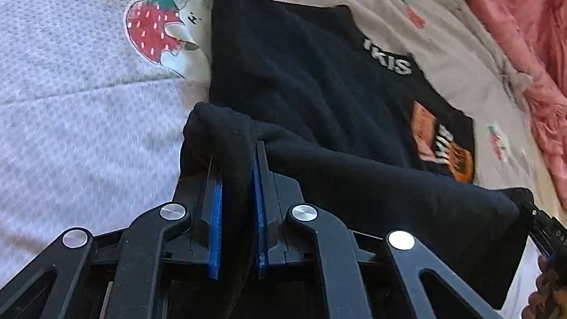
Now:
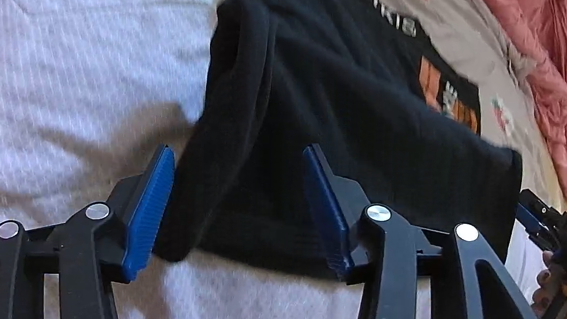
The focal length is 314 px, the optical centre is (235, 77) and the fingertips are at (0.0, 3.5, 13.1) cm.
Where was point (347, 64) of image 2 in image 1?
[333, 150]
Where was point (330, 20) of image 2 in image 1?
[314, 81]
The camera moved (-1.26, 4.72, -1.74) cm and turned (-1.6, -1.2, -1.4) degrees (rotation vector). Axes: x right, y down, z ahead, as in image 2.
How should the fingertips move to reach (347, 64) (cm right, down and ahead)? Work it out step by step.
In image 1: (333, 150)
Lens distortion: small
With the camera's turn undone = (333, 150) rotated by (1.6, 1.2, 1.4) degrees = (338, 144)
Shift in y = 144 - 64 = 80 px
Pixels from centre = 144 - 77 = 67 px
Depth = (focal length * move down - pixels from centre * move ahead) / shift = (314 * 4.72 - 67 * (-1.74)) / 80 = (1482.08 - (-116.58)) / 80 = 1598.66 / 80 = 20.0 cm
Right of the camera: about 7.4 cm
Down from the camera: about -0.9 cm
From the fingertips = (right, down, depth) - fingertips = (7.4, -0.9, 20.0) - (0.0, 3.5, 13.1) = (7.4, -4.4, 6.9) cm
Would closing now pinch that exact spot? no
